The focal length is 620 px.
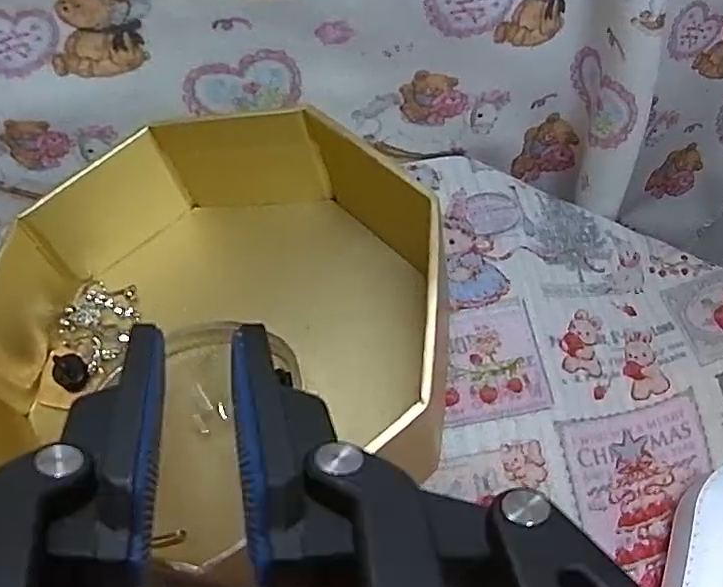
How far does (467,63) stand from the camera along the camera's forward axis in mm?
176

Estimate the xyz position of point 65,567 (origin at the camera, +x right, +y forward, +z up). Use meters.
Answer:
(-0.035, 0.066, -0.037)

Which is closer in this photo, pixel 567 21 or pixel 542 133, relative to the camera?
pixel 567 21

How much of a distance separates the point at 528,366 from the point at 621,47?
0.310 feet

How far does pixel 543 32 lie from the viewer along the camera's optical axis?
0.172 meters

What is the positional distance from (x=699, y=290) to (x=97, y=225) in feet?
0.669

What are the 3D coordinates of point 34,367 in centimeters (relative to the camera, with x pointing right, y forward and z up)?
(-9.4, 16.1, -2.5)

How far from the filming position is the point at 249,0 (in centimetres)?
14.5

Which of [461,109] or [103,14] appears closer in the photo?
[103,14]

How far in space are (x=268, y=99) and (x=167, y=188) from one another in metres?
0.043

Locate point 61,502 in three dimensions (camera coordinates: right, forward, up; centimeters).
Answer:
(-3.7, 7.1, -2.9)

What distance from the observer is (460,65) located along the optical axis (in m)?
0.176

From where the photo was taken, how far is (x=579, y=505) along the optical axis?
151mm

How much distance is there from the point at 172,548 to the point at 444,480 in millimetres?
69

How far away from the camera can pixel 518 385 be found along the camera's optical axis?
16.7 centimetres

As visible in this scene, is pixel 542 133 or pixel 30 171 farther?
pixel 542 133

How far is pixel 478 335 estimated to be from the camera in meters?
0.176

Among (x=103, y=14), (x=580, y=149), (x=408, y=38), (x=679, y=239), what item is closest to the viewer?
(x=103, y=14)

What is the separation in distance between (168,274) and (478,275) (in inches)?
3.76

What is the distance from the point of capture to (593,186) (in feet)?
0.672

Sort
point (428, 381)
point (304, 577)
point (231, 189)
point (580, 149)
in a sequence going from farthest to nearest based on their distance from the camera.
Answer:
point (580, 149)
point (231, 189)
point (428, 381)
point (304, 577)

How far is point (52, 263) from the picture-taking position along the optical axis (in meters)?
0.168
